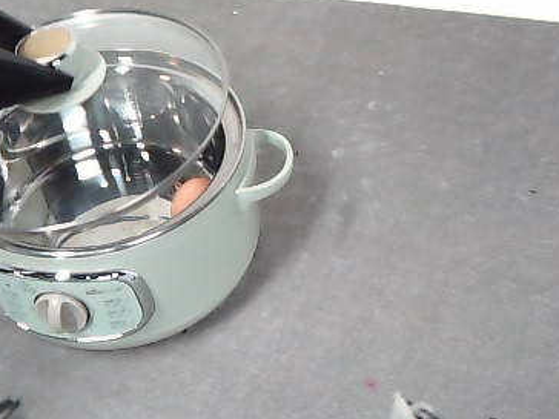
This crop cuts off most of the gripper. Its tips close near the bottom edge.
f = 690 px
Q: How far should the hand move laterally to line up with the pot at 180,278? A rough figure will do. Tell me briefly.
A: 29 mm left, roughly.
Q: How far does the pot at 180,278 lie from the point of view of this shot? A rough figure will do. Tell me briefly.
A: I'd say 505 mm.
